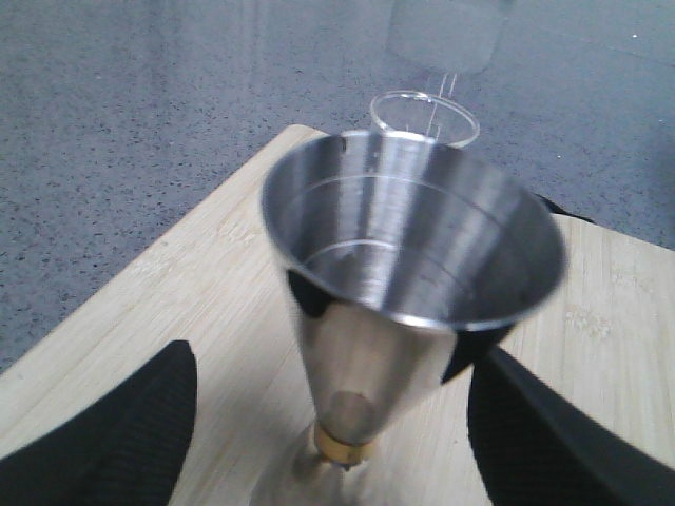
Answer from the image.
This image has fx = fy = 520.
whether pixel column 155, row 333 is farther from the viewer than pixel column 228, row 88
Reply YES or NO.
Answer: NO.
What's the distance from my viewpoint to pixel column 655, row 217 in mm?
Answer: About 352 mm.
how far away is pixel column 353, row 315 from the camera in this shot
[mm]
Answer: About 68 mm.
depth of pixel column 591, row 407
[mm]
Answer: About 197 mm.
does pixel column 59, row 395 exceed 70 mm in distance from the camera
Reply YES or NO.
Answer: YES.
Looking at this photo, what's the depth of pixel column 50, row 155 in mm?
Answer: About 296 mm.
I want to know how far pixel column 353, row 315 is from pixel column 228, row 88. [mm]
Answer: About 365 mm.
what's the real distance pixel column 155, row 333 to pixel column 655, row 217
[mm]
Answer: About 326 mm.
